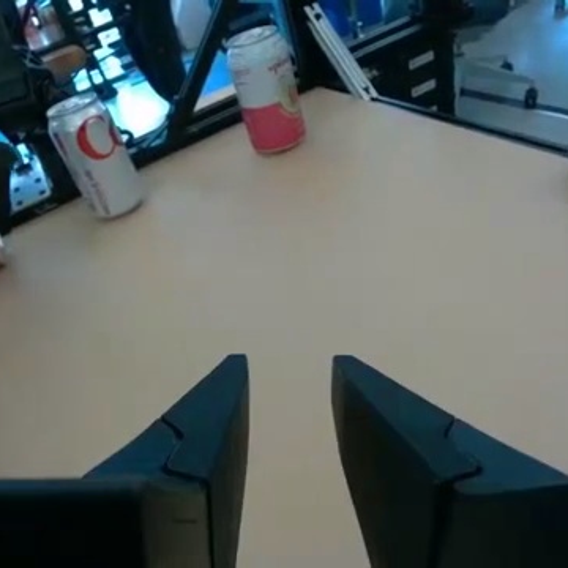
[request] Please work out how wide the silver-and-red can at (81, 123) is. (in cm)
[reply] Around 6.2 cm.
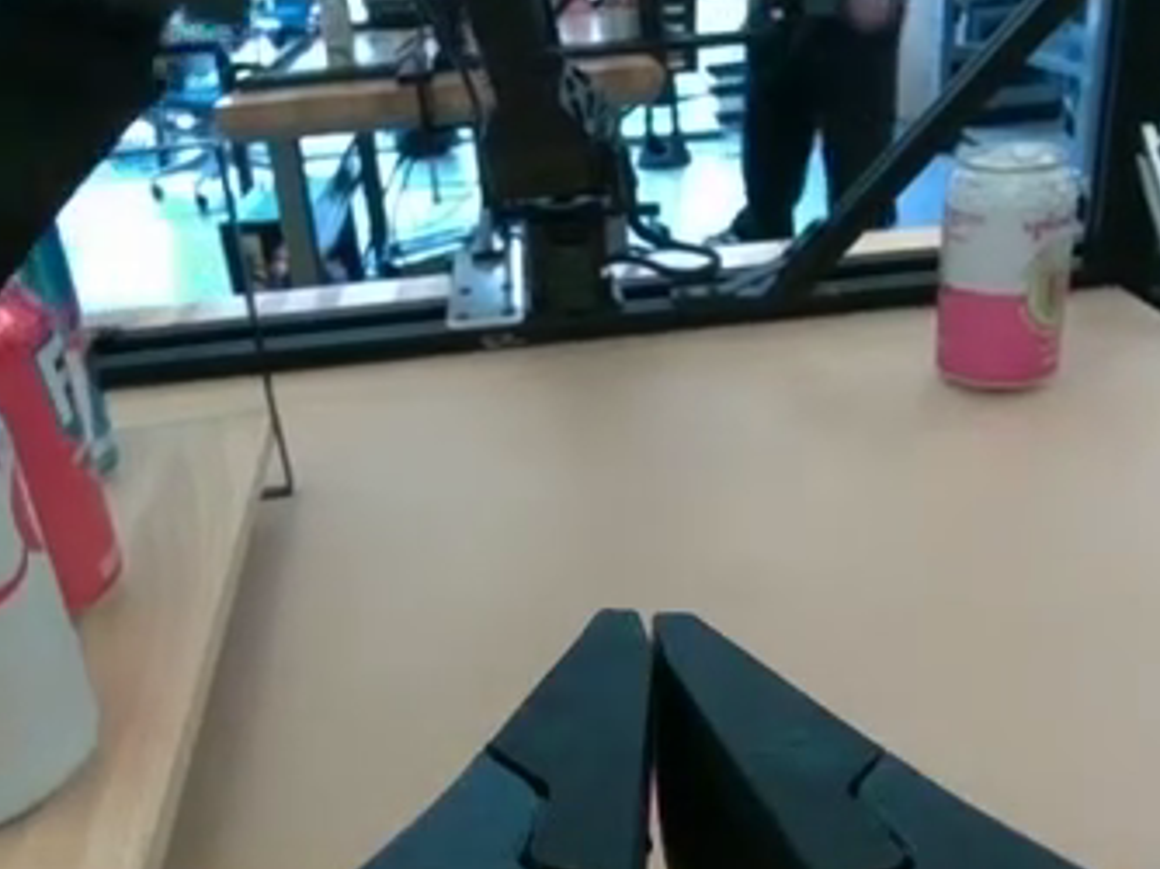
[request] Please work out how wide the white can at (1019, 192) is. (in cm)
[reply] Around 6.4 cm.
